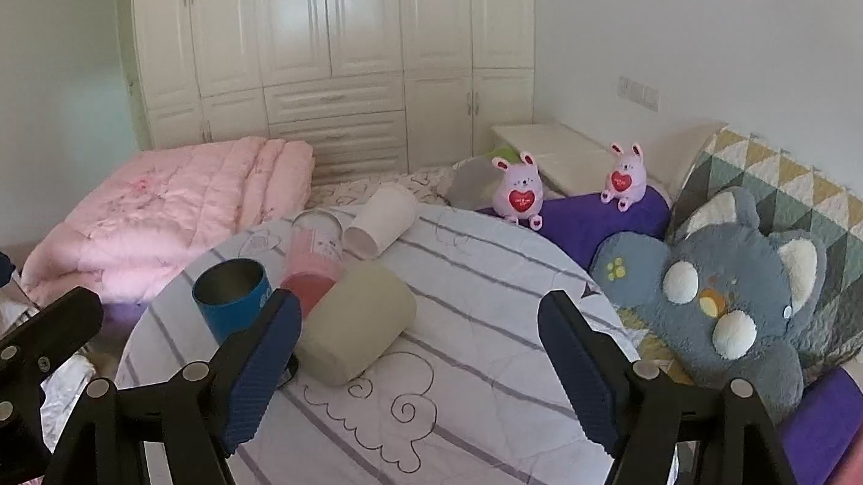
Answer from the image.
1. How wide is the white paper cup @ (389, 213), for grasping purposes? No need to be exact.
The white paper cup @ (389, 213) has a width of 6 centimeters.
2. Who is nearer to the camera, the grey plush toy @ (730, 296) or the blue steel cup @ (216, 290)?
Of the blue steel cup @ (216, 290) and the grey plush toy @ (730, 296), the one nearer the lens is the blue steel cup.
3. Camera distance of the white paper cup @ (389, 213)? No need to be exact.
Along the camera's viewing axis, the white paper cup @ (389, 213) is 47 centimeters out.
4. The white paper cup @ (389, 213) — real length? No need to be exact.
Along its longest axis, the white paper cup @ (389, 213) measures 11 centimeters.
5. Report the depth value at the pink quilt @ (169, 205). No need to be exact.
The pink quilt @ (169, 205) sits 96 centimeters from the camera.
